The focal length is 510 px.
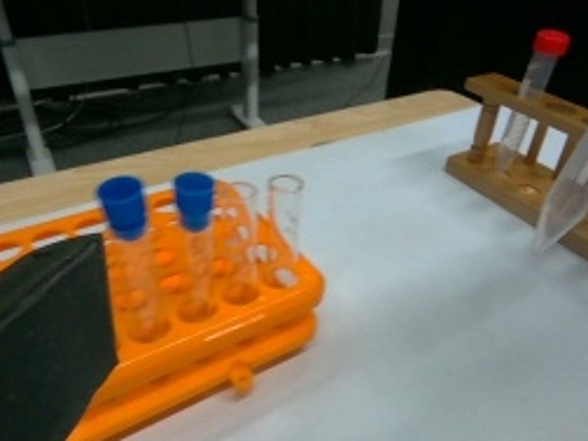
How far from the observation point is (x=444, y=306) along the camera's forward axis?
1.016ft

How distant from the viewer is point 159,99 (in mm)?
2133

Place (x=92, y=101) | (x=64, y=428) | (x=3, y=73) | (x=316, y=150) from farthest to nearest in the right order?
(x=92, y=101) → (x=3, y=73) → (x=316, y=150) → (x=64, y=428)

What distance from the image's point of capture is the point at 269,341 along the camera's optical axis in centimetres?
25.4

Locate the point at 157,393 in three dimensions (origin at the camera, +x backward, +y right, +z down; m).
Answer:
(-0.226, -0.061, 0.078)

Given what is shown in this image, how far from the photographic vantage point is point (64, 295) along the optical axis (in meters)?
0.075

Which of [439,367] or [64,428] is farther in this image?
[439,367]

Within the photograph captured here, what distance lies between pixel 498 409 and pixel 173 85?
2211 millimetres

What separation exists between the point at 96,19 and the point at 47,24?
162mm

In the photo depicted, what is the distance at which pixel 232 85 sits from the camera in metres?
2.300

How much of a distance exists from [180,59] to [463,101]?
4.343 feet

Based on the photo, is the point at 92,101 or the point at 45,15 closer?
the point at 45,15

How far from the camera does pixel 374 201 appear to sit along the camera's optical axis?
406mm

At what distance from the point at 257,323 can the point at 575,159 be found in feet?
0.495

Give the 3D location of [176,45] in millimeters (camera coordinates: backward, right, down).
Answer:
(-1720, -392, -583)

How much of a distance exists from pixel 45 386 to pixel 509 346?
0.891 ft

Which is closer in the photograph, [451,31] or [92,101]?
[451,31]

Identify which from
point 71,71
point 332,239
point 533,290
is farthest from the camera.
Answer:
point 71,71

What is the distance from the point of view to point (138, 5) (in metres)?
1.880

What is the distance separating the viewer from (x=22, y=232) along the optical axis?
0.905 ft

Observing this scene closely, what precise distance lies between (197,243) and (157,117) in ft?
6.229

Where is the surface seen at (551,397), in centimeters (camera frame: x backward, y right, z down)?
(-25.6, 13.5, 9.3)

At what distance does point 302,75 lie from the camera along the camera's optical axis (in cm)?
244.7
